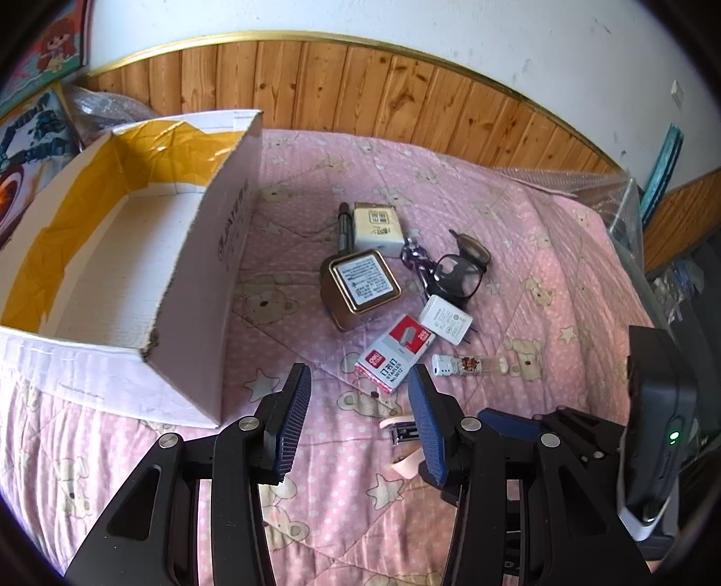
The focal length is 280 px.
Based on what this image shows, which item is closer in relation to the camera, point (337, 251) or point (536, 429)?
point (536, 429)

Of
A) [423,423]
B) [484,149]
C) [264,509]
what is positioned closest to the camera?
[423,423]

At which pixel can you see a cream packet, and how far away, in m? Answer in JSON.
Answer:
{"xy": [378, 225], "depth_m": 0.306}

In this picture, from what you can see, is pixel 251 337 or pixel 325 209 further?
pixel 325 209

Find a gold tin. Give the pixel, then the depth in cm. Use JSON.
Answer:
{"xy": [360, 284], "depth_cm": 21.2}

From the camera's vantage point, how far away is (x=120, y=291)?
21.2 centimetres

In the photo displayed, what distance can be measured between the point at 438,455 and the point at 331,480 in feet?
0.43

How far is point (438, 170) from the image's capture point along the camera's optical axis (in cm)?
51.6

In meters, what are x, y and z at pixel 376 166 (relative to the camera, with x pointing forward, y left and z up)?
(0.463, -0.036, 0.240)

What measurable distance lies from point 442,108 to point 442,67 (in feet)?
0.33

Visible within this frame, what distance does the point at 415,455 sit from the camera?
0.607 feet

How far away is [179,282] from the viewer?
0.346ft

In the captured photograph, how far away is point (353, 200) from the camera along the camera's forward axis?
375 mm

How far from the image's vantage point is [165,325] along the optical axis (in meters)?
0.09

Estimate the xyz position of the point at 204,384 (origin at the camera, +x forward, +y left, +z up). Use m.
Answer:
(0.142, 0.090, -0.051)

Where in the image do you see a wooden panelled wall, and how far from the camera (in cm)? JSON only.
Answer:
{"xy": [360, 90], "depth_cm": 46.5}

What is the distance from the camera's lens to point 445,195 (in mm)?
452

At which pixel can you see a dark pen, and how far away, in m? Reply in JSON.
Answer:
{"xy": [344, 230], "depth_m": 0.300}

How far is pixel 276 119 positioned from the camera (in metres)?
0.50

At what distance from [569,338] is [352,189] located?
36.9cm

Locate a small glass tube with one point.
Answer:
(469, 364)

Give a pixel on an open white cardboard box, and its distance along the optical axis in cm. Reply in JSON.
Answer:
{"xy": [134, 289], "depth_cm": 21.9}

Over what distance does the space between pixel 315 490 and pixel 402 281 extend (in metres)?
0.22
